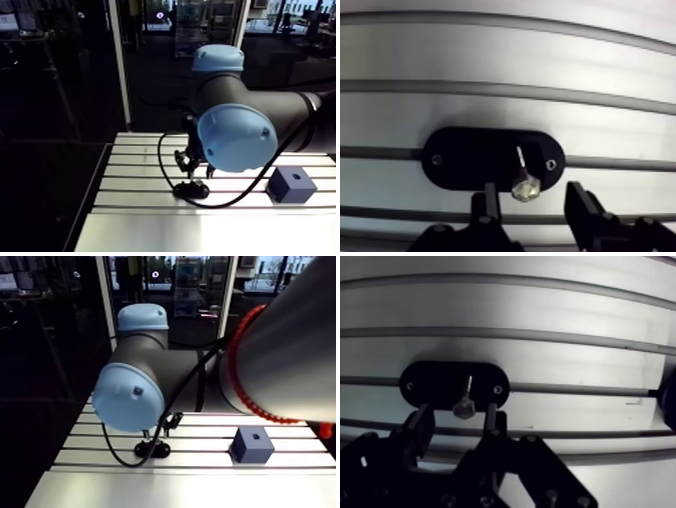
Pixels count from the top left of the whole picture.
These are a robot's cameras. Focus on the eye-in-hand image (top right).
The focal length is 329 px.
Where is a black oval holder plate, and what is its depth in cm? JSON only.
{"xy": [456, 160], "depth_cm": 22.9}
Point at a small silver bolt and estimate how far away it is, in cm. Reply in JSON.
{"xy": [525, 184], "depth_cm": 19.3}
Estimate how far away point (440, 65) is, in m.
0.22
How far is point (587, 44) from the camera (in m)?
0.22
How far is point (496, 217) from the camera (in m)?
0.14
